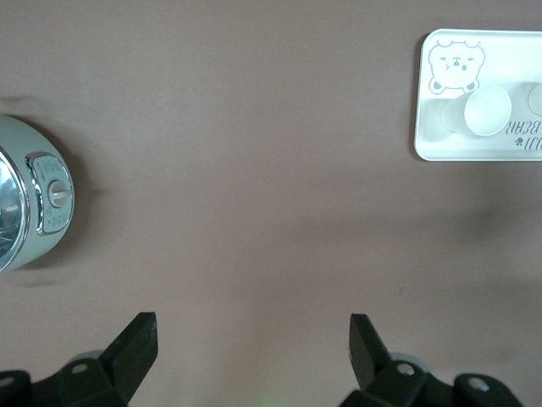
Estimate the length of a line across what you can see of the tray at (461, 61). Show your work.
True span ≈ 22.3 cm
Opposite edges: (478, 30), (478, 160)
Span in the image = 160 - 30 = 130 px
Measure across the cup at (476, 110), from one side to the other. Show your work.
True span ≈ 7.5 cm
Opposite edges: (476, 90), (476, 135)
Span in the image = 135 - 90 = 45 px
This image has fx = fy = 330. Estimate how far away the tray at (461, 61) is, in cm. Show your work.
Distance = focal length × true span / span in the image = 330 × 22.3 / 130 = 56.6 cm
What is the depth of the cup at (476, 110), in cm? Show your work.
Distance = focal length × true span / span in the image = 330 × 7.5 / 45 = 55.0 cm
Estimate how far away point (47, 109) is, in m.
0.536
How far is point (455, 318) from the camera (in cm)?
66.5
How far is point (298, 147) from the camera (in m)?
0.579
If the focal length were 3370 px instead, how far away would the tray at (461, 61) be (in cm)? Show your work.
Distance = focal length × true span / span in the image = 3370 × 22.3 / 130 = 578.1 cm
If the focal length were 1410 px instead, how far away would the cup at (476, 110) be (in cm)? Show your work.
Distance = focal length × true span / span in the image = 1410 × 7.5 / 45 = 235.0 cm
